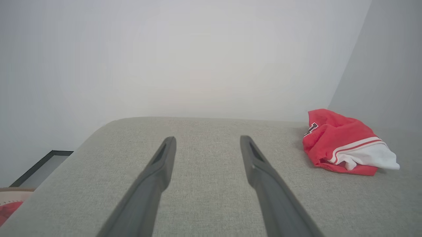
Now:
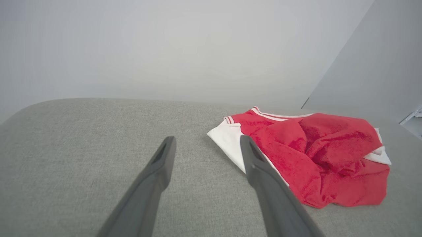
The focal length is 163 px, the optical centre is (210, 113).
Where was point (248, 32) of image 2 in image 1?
[253, 63]
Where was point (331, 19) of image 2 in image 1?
[319, 45]
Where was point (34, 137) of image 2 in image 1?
[117, 134]
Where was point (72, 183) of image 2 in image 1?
[144, 153]
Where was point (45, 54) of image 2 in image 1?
[112, 94]
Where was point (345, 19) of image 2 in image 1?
[332, 42]
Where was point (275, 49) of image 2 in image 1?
[278, 73]
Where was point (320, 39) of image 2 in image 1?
[315, 61]
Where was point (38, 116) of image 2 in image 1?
[116, 125]
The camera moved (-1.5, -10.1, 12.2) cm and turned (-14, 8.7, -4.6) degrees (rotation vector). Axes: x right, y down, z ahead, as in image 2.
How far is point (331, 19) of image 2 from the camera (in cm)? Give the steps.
Same point in image 1: (319, 45)
Lens distortion: too large to triangulate
Depth by eye ≈ 51.2 cm
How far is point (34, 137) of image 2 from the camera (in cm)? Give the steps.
Same point in image 1: (117, 134)
Lens distortion: too large to triangulate
Depth by eye ≈ 24.5 cm
